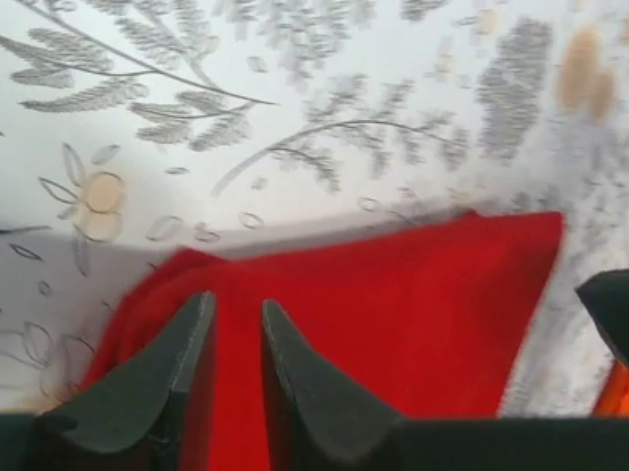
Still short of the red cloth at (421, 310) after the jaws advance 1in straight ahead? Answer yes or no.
yes
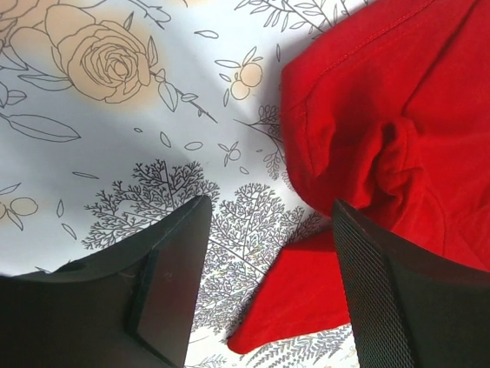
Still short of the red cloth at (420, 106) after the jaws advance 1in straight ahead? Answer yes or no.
yes
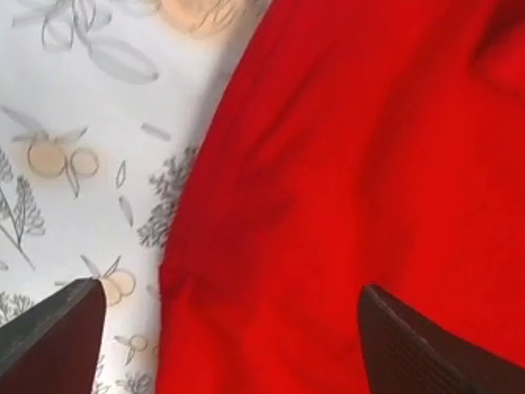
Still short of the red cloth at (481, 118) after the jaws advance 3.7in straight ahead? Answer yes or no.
no
